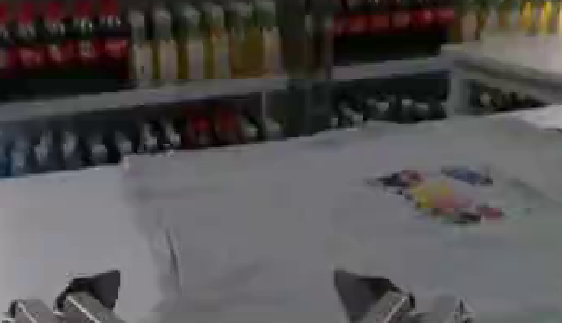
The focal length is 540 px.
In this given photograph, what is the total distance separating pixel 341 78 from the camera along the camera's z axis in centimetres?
157.8

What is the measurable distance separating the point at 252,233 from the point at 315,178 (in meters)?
0.151

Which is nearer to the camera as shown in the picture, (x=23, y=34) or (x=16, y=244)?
(x=16, y=244)

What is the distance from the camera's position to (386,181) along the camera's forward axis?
2.050 feet

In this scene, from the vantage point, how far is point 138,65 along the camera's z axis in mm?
1382

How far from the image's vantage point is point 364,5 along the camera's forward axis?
156.8 cm

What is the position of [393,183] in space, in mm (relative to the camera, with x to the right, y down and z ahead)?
(121, 24, 620)

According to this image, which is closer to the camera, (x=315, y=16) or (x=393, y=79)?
(x=315, y=16)

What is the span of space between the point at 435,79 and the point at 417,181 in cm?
137.3

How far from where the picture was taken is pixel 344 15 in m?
1.549

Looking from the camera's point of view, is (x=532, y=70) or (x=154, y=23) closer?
(x=532, y=70)

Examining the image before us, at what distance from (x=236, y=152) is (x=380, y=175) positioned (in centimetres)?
19.1

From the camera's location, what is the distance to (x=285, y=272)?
44.8 cm

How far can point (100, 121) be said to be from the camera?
60.79 inches

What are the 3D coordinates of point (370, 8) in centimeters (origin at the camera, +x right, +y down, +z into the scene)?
(24.9, -43.8, 157.6)

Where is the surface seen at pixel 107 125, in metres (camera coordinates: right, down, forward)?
(-0.523, -0.109, 1.544)

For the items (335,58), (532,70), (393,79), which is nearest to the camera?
(532,70)

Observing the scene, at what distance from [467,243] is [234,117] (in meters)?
1.111

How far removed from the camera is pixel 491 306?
406 mm

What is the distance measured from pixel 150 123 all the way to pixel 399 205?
1.145 meters

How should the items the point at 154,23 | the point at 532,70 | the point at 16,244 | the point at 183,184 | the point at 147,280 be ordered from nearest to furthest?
1. the point at 147,280
2. the point at 16,244
3. the point at 183,184
4. the point at 532,70
5. the point at 154,23

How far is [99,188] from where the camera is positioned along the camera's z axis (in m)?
0.611

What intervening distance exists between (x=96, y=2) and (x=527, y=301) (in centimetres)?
129.9
